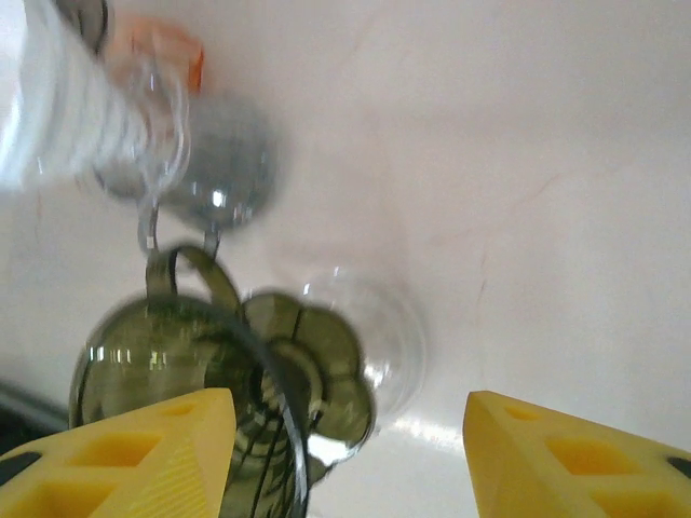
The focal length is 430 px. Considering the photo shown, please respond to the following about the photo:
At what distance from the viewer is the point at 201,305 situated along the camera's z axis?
15.2 centimetres

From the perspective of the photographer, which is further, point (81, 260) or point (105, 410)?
point (81, 260)

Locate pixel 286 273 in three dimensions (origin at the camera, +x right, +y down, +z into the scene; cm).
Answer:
(-4.3, 1.1, 32.5)

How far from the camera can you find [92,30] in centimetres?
28.0

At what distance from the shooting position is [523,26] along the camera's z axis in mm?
257

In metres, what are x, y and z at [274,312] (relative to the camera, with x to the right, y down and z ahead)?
(-0.034, 0.027, 0.212)

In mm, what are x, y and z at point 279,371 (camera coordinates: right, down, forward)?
(-20, 35, 132)

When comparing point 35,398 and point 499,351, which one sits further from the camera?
point 35,398

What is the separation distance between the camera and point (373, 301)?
0.974 ft

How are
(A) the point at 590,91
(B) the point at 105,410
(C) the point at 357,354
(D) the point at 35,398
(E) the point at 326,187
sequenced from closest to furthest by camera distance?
(B) the point at 105,410 < (C) the point at 357,354 < (A) the point at 590,91 < (E) the point at 326,187 < (D) the point at 35,398

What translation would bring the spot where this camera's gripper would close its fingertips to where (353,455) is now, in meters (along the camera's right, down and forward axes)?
(0.006, 0.108, 0.210)

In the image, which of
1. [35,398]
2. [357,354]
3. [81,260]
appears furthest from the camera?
[35,398]

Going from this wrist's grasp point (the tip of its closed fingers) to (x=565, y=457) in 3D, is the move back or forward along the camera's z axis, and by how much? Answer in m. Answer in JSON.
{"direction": "back", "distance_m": 0.024}

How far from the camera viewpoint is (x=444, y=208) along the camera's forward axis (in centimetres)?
27.7

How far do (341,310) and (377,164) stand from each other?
106 millimetres

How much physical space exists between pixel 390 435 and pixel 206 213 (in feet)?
0.663

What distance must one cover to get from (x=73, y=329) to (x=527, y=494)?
1.558 feet

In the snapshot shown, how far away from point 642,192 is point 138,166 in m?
0.286

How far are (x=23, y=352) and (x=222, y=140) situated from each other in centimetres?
37.7

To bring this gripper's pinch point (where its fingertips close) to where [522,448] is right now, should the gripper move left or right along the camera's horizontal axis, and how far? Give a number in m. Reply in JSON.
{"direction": "right", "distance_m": 0.027}

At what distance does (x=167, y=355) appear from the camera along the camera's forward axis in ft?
0.556

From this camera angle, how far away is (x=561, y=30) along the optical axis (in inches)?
9.76

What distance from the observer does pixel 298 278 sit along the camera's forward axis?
32.1cm

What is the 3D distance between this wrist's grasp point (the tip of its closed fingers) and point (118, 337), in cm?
11.2

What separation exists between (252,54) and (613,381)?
0.340 meters

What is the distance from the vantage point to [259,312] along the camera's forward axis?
0.216 meters

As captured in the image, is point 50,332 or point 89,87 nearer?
point 89,87
